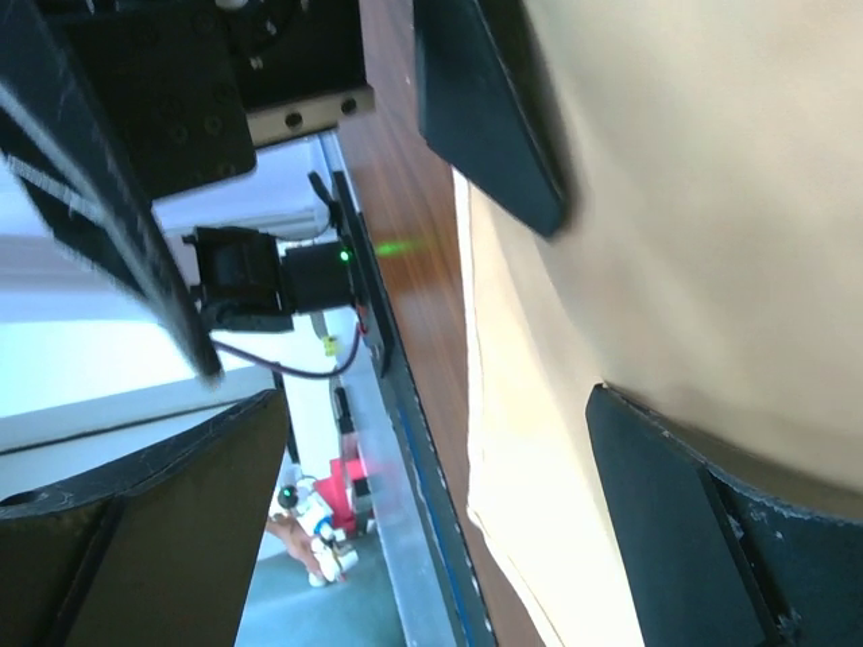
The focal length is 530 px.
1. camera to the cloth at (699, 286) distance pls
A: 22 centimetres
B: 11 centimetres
B
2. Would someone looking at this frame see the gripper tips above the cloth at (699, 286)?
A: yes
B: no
B
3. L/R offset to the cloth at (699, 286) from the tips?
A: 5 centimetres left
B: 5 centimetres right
B
